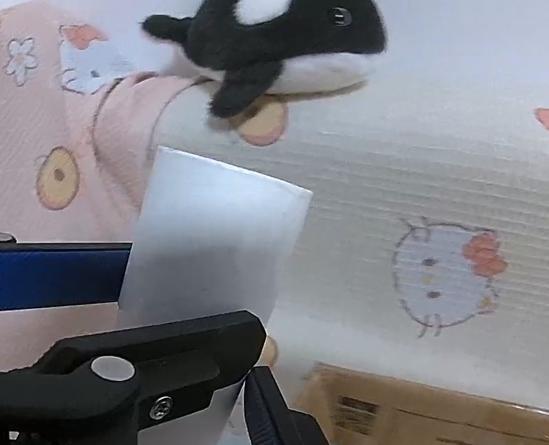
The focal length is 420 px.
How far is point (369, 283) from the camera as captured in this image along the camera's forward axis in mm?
404

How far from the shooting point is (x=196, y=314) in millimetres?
96

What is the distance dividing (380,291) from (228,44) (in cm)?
26.5

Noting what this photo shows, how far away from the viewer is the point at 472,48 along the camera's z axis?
352 millimetres

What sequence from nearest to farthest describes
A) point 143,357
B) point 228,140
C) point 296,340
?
point 143,357 → point 228,140 → point 296,340

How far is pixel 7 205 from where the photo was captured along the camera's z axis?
0.406 meters

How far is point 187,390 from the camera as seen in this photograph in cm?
6.8

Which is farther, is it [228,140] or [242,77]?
[228,140]

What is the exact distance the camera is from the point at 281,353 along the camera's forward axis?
43.6cm

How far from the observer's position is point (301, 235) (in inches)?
15.92

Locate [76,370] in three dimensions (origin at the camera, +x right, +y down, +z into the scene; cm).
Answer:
(-2.9, 2.2, 5.5)

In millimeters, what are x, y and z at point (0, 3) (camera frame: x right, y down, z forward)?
(-378, -346, 467)

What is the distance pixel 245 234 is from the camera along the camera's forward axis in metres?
0.096

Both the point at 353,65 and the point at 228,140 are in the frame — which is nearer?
the point at 353,65

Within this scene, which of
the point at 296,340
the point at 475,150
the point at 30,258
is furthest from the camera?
the point at 296,340

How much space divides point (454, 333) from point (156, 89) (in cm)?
39.4

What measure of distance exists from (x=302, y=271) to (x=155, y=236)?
341mm

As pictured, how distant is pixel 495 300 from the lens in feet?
1.142

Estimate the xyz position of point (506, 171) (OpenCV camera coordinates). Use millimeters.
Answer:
(182, -42, 287)

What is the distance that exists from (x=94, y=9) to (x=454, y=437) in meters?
0.577

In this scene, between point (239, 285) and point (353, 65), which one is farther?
point (353, 65)

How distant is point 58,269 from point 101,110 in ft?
1.201
